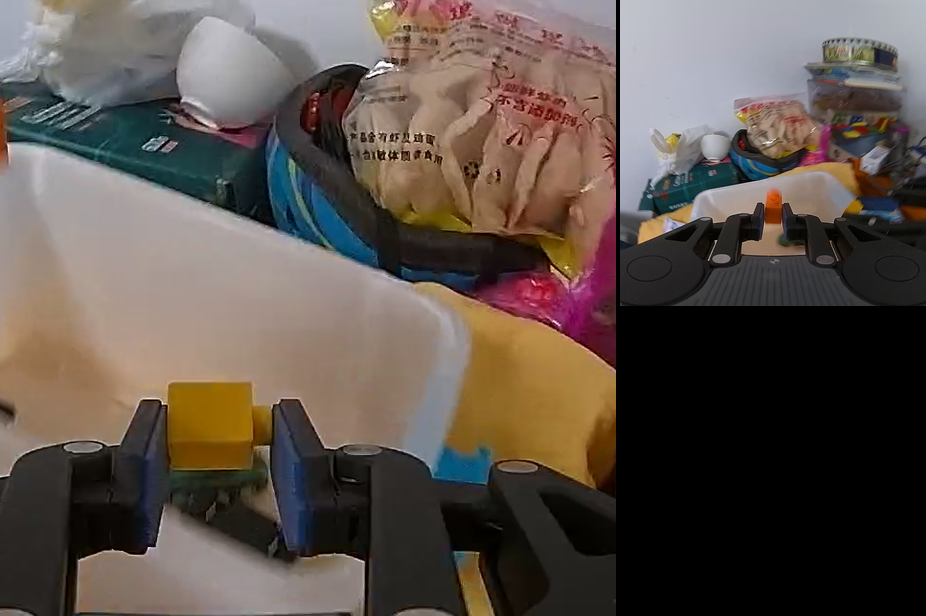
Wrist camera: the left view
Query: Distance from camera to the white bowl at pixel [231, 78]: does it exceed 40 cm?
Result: Yes
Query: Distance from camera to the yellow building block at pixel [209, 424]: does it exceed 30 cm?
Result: No
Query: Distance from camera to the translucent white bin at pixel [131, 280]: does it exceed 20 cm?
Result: Yes
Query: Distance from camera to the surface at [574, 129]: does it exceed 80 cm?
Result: No
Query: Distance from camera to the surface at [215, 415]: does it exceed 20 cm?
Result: No
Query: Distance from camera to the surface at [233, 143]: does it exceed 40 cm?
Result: Yes
